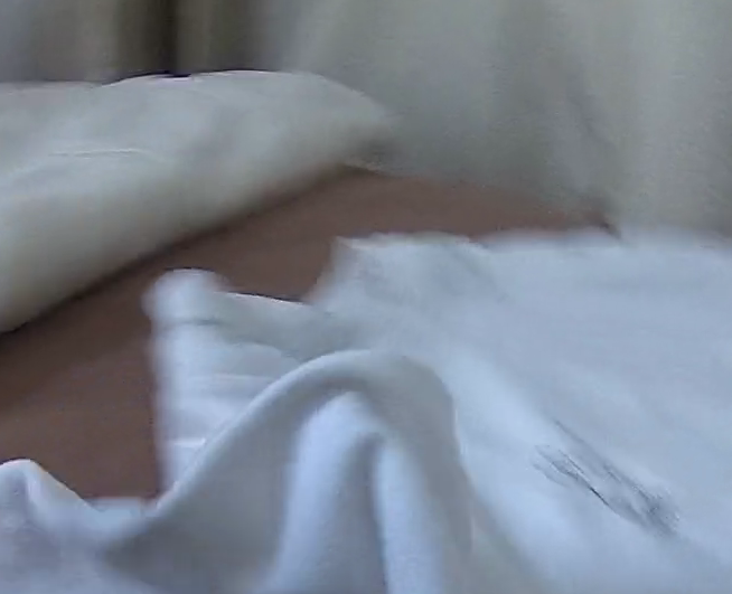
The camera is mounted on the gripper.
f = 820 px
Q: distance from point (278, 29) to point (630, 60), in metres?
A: 0.758m
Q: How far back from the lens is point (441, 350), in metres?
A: 0.368m
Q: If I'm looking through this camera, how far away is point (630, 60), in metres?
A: 0.717m
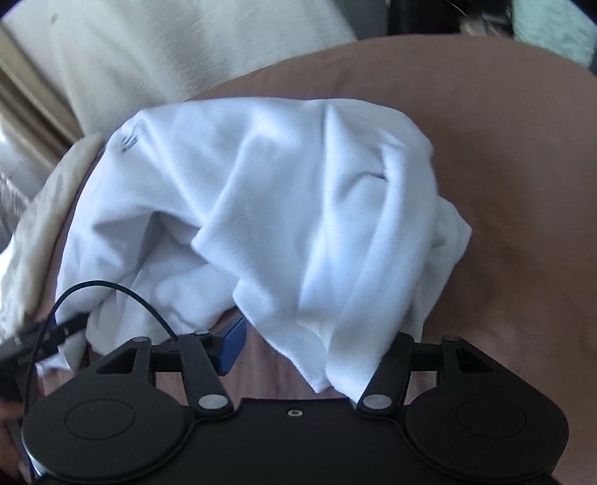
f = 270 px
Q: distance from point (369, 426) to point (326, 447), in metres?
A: 0.011m
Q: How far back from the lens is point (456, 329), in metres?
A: 0.136m
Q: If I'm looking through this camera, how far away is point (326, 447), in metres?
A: 0.045m
